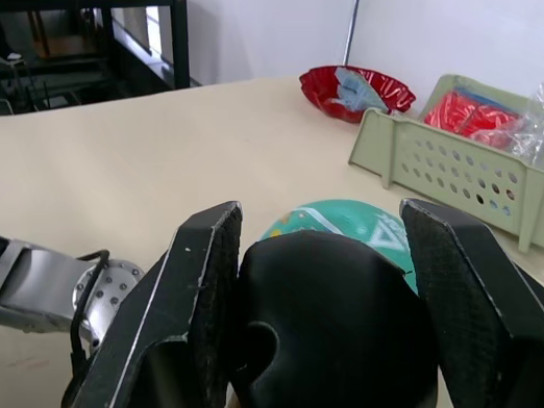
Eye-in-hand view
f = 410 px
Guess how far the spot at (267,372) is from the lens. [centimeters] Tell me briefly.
From the lens, the spot at (267,372) is about 6.9 cm away.
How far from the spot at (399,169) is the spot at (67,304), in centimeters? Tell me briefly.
The distance of the spot at (67,304) from the spot at (399,169) is about 45.5 cm.
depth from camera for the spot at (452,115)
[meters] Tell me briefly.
Relative to the camera, the spot at (452,115) sits at a depth of 0.668 m.
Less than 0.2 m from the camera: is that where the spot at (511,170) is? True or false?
False
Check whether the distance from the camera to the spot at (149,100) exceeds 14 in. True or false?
True
